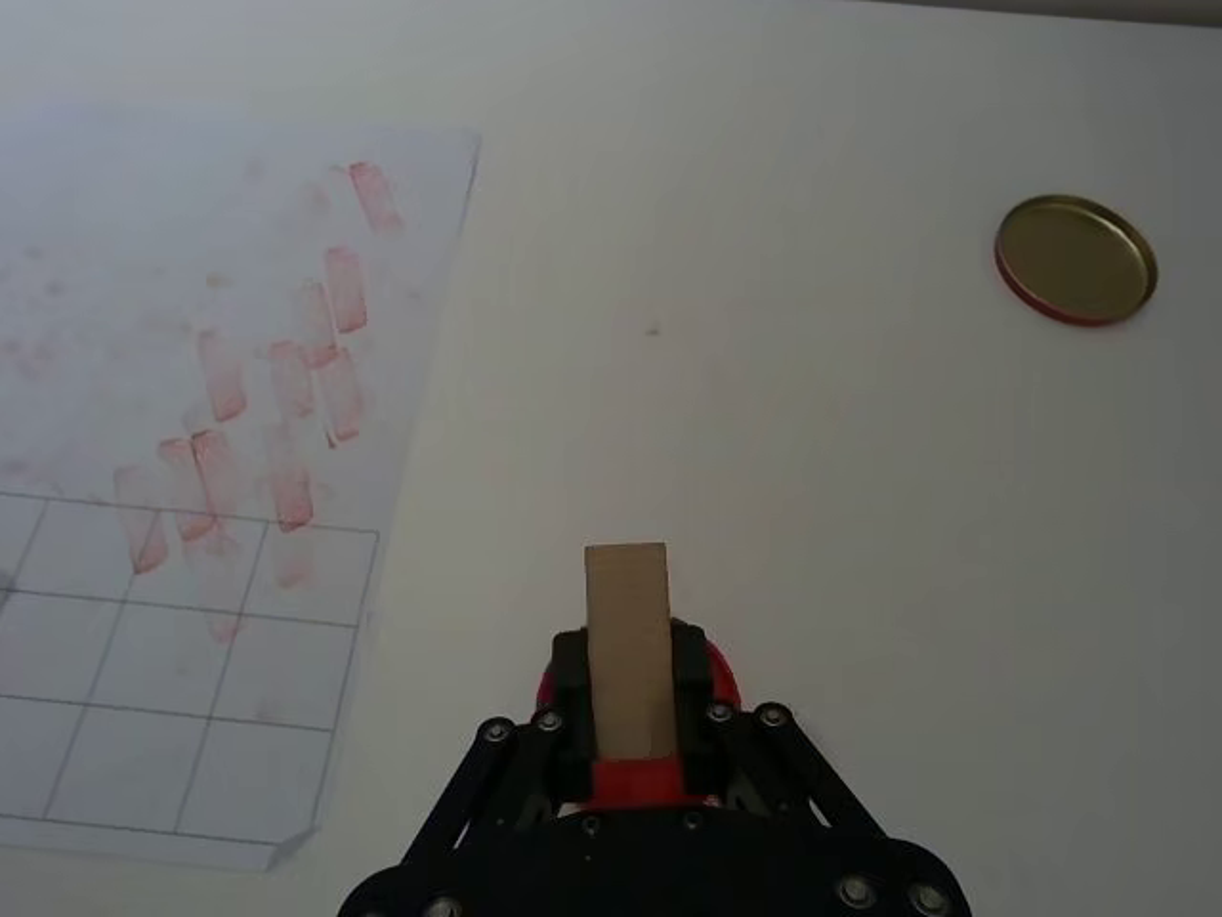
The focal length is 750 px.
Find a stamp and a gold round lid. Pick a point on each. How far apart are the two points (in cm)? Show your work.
Stamp: at (631, 642), depth ≈ 16.3 cm
Gold round lid: at (1074, 258), depth ≈ 31.5 cm
Gap across the image ≈ 22.9 cm
Depth gap = 31.5 - 16.3 = 15.2 cm
Total distance = sqrt(gap across the image^2 + depth gap^2) = sqrt(22.9^2 + 15.2^2) = 27.5 cm
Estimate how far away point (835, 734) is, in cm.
23.9
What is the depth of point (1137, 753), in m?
0.238
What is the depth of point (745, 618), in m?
0.254
